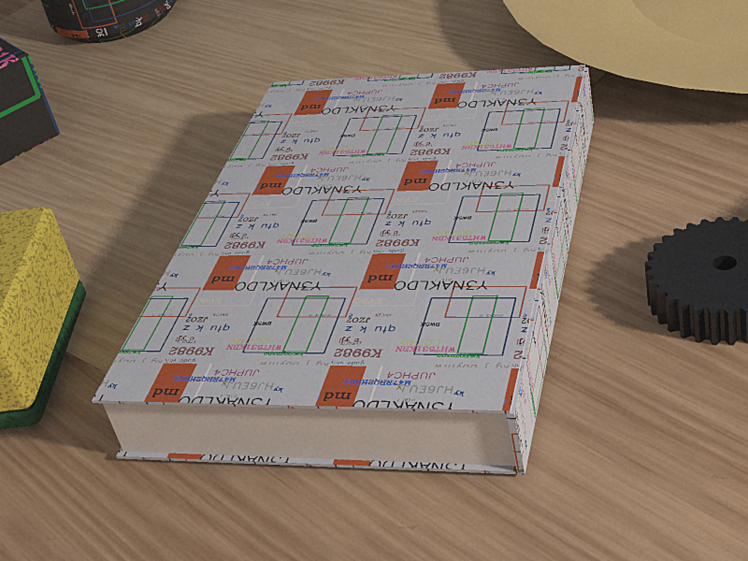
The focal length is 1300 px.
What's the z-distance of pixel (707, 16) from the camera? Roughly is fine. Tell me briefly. Estimated at 51 cm.
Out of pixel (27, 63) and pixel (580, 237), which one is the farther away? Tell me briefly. Pixel (27, 63) is more distant.
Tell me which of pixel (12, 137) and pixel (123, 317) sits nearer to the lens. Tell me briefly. Pixel (123, 317) is closer to the camera.
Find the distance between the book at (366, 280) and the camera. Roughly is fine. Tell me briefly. Roughly 38 cm from the viewpoint.
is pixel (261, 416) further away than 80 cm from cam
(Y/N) N
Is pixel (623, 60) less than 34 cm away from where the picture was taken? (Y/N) N
